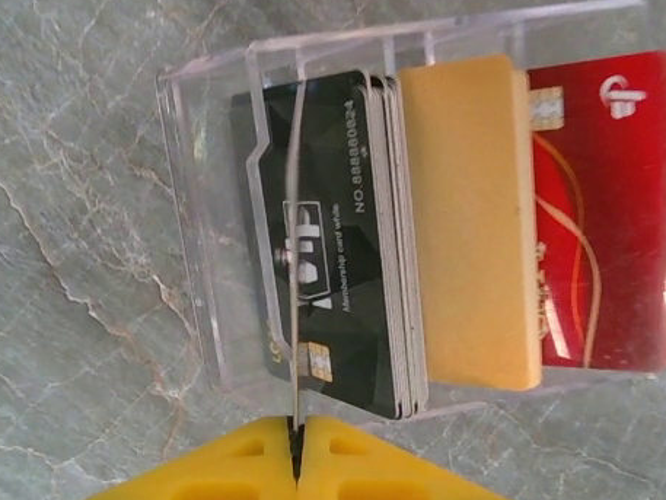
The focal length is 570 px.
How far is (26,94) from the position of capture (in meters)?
0.154

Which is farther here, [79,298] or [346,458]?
[79,298]

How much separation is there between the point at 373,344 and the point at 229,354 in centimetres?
6.1

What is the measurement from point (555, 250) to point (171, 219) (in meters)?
0.113

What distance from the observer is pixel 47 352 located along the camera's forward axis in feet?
0.551

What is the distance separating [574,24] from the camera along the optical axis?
0.716 ft

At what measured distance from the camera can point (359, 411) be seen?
210 mm

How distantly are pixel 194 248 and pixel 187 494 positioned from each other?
4.57 inches

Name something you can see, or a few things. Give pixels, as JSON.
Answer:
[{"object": "card", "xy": [293, 353]}, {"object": "clear rack", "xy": [196, 222]}]

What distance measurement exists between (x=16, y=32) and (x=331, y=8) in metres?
0.095

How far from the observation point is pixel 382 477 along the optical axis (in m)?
0.072

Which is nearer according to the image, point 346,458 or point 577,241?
point 346,458

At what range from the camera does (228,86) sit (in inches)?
6.81

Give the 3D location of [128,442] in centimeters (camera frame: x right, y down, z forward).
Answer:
(-6.6, 6.2, 18.2)

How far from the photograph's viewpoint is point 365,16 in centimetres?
18.7

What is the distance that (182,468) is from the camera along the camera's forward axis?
0.073 metres

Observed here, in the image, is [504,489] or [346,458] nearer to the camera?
[346,458]

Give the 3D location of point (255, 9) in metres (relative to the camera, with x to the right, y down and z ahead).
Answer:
(-0.024, -0.074, 0.174)
